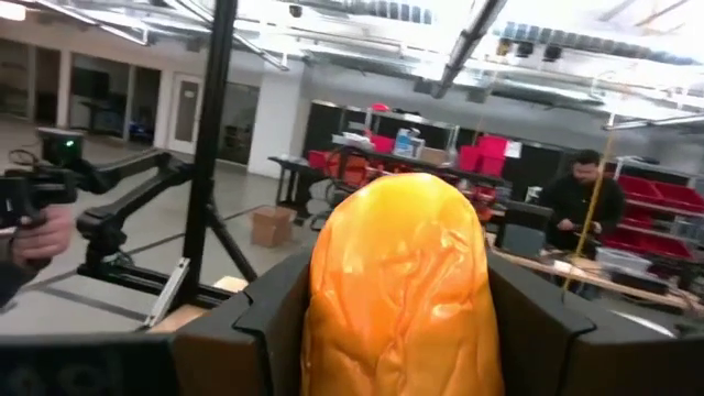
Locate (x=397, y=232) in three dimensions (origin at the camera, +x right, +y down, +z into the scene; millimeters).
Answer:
(11, 8, 86)

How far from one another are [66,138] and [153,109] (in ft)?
16.921

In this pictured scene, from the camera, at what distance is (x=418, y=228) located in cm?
8.6

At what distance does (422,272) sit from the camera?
0.265 ft

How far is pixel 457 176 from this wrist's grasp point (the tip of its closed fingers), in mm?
2304

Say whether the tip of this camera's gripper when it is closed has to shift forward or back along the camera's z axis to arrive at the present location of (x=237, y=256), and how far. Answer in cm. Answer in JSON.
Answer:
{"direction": "forward", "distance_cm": 68.1}

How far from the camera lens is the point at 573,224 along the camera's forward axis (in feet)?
8.462

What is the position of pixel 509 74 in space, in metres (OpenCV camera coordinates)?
(1.940, -1.553, 4.388)

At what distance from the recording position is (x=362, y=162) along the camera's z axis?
2681mm

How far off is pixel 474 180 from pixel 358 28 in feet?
10.457

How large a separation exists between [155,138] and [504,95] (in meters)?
4.941

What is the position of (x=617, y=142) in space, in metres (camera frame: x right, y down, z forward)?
(3.391, -0.733, 4.524)

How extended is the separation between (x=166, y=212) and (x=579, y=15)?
4.775 meters

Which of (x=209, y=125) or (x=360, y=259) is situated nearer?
(x=360, y=259)

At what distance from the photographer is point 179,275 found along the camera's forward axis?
777 millimetres

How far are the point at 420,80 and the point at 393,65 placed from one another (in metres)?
0.432

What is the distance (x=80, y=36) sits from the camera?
4.927m

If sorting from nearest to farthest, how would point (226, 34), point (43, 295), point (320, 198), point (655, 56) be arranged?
point (226, 34), point (43, 295), point (320, 198), point (655, 56)

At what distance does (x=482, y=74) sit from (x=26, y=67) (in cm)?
621.3

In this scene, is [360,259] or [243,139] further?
[243,139]

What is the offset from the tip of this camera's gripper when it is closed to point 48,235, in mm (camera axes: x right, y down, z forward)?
(-533, 44, 496)

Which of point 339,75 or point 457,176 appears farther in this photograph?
point 339,75

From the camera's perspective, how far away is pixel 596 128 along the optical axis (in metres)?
4.547

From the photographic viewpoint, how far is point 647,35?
3481 millimetres

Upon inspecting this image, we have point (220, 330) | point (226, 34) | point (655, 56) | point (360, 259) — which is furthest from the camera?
point (655, 56)

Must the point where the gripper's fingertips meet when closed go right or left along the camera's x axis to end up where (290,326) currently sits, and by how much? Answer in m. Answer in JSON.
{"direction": "left", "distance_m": 0.024}

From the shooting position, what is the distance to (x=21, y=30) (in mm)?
4862
